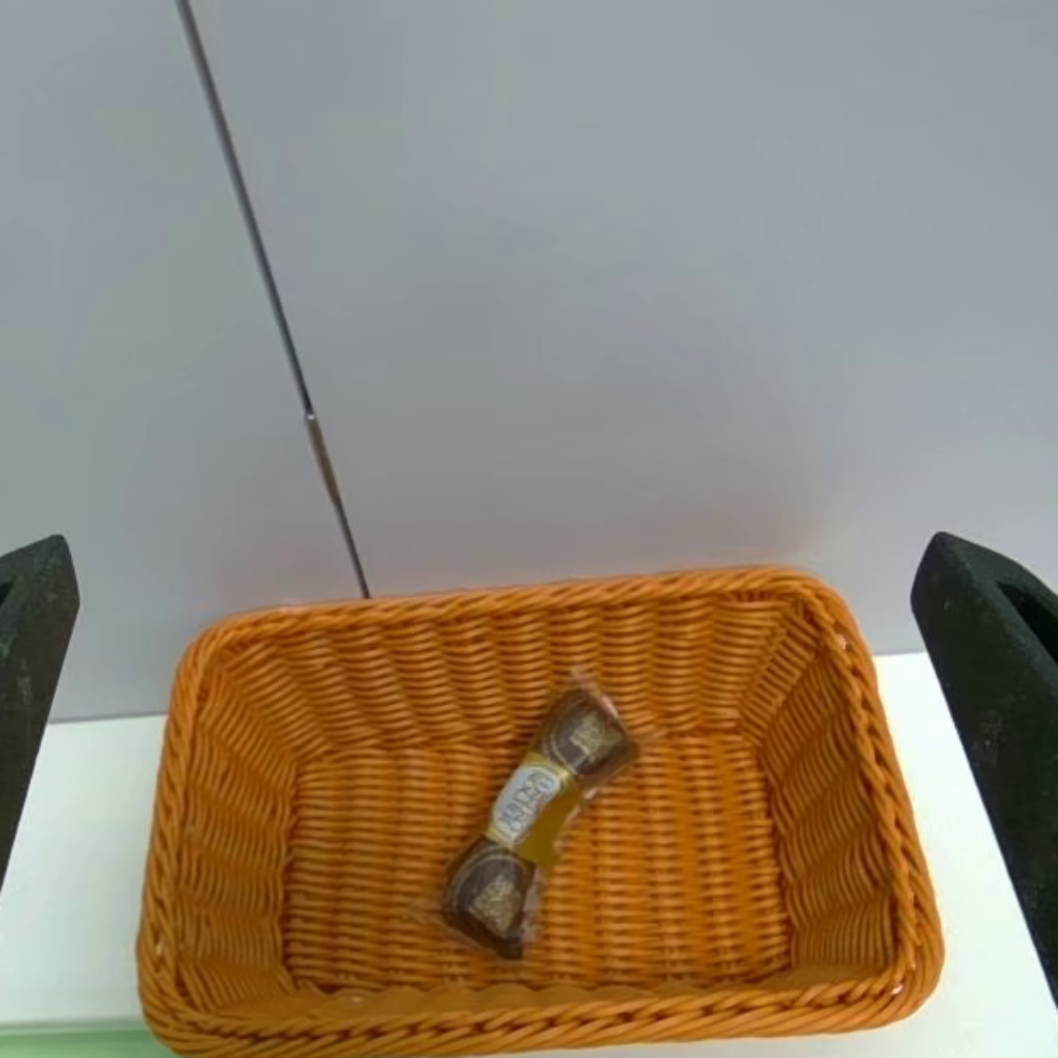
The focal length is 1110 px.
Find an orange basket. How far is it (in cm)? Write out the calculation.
Pixel: (737, 919)
Endpoints: (152, 840), (904, 793)
Size in pixels = √((904 - 152)² + (840 - 793)²) = 753 px
Physical size ≈ 29.6 cm
Distance from the camera = focal length · physical size / size in pixels = 1110 · 29.6 / 753 = 43.6 cm
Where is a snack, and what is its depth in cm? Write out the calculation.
Pixel: (579, 753)
Endpoints: (472, 937), (606, 701)
Size in pixels = √((606 - 472)² + (937 - 701)²) = 271 px
Physical size ≈ 11.8 cm
Distance from the camera = focal length · physical size / size in pixels = 1110 · 11.8 / 271 = 48.3 cm
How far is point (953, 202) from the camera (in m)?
0.347
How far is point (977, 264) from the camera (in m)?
0.365
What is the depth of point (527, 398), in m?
0.410
